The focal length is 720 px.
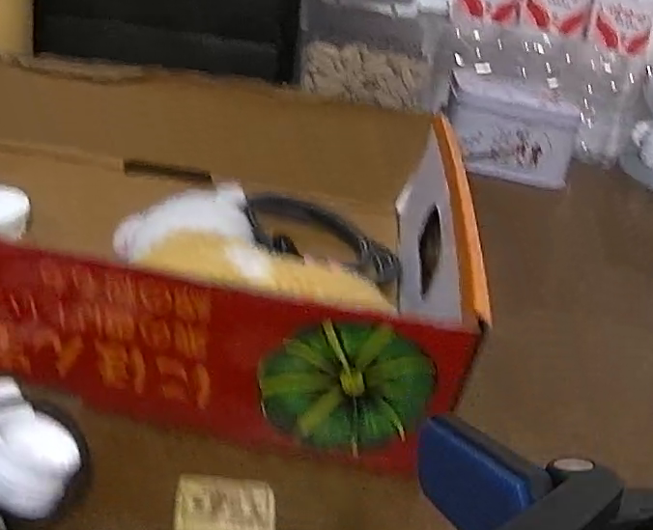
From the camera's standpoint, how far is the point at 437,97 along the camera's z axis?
1.933 feet

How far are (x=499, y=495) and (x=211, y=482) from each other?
139 millimetres

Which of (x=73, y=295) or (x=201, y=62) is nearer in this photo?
(x=73, y=295)

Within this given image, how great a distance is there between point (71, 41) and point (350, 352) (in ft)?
1.507

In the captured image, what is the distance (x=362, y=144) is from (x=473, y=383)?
0.571 feet

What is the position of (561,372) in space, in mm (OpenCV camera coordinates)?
(115, 51, 334)

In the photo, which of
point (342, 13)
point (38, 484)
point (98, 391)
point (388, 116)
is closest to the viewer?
point (38, 484)

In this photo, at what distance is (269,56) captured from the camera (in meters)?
0.548

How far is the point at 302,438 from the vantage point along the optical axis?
25.1 centimetres

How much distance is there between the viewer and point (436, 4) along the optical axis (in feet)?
1.629

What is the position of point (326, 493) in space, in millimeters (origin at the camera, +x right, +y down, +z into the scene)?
(2, 80, 244)

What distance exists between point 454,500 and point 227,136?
34.5cm

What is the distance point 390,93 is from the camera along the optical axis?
1.766 feet

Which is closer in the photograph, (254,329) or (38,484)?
(38,484)

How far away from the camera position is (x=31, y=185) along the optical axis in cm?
40.8

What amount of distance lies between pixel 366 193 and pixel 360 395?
0.736ft

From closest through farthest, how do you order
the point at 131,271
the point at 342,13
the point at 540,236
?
the point at 131,271
the point at 540,236
the point at 342,13

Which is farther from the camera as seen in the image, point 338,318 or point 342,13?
point 342,13

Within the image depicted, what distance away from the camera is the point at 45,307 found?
9.12 inches

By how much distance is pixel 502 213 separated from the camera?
492mm

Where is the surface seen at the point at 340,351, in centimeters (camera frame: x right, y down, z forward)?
(0.5, 2.8, 22.9)

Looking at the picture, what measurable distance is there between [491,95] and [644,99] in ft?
0.610

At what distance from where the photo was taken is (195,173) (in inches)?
17.84
